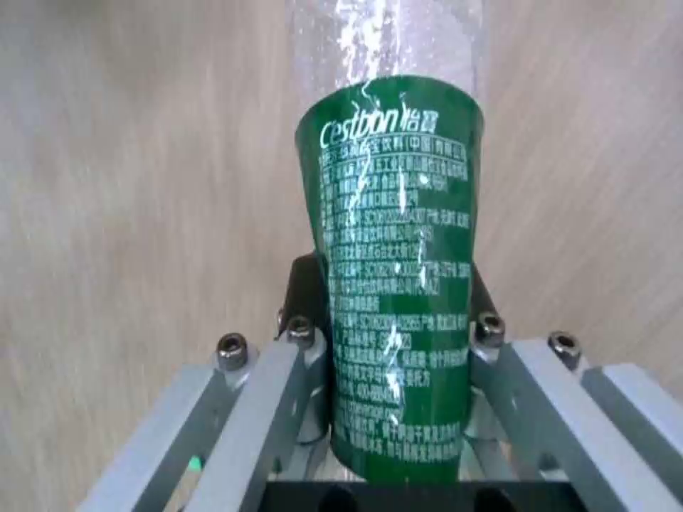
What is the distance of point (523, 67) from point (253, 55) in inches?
10.42

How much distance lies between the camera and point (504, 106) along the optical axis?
0.326 meters

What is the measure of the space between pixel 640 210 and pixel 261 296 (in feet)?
1.101

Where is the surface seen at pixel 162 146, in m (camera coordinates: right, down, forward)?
(-0.173, -0.079, 0.329)

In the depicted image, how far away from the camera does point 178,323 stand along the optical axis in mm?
295

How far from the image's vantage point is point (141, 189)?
32.1 cm

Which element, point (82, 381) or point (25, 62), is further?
point (25, 62)

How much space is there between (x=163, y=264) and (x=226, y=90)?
0.456ft

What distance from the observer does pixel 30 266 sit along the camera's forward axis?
30.9cm

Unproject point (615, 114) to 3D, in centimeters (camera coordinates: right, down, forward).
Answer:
(25.3, -10.0, 32.1)

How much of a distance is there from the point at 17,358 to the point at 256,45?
0.300m

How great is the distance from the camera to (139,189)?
1.052ft

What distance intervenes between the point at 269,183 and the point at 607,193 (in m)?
0.303

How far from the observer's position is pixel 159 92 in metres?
0.341

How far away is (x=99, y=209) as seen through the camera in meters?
0.318

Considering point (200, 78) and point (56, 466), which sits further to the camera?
point (200, 78)

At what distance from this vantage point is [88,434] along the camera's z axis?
0.279 meters

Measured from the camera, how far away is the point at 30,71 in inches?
13.78

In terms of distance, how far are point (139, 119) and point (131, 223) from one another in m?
0.081

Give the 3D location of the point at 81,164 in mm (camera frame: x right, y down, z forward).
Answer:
(-251, -66, 328)
